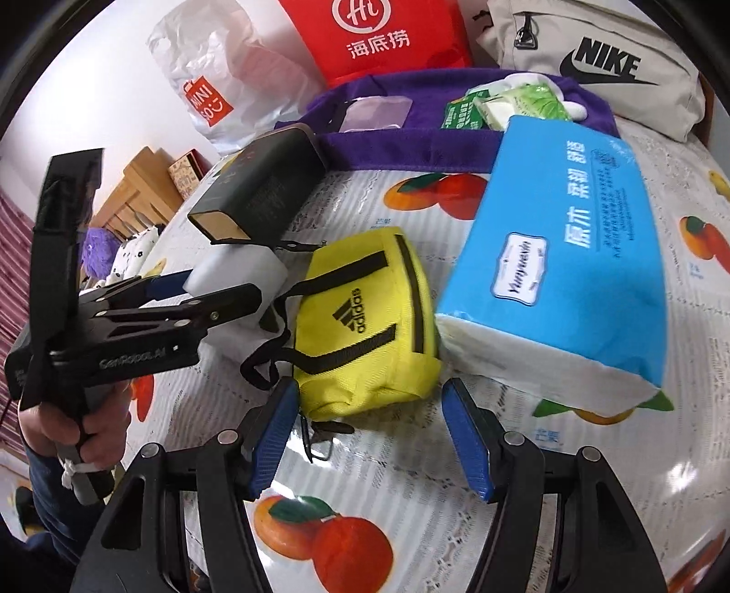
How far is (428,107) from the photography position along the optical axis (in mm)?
266

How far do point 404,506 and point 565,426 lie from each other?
0.268 feet

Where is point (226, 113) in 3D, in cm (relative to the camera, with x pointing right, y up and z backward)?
(-23.5, 32.1, -32.8)

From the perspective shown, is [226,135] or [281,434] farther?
[226,135]

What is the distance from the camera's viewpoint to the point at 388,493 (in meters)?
0.11

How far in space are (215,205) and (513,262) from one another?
0.20 metres

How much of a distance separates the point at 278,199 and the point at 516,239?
0.626 feet

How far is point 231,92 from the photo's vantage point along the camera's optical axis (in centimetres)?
29.2

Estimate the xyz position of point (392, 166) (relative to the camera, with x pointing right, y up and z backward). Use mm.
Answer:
(18, 125, -221)

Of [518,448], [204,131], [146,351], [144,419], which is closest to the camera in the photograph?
[518,448]

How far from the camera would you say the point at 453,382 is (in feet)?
0.35

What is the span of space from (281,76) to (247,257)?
0.37 metres

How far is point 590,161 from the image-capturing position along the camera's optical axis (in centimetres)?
8.9

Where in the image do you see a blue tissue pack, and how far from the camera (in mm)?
(557,256), 78 mm

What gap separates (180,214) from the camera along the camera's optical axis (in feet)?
1.27

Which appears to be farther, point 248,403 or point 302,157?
point 302,157

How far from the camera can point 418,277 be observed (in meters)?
0.13

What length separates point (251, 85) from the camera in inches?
11.58
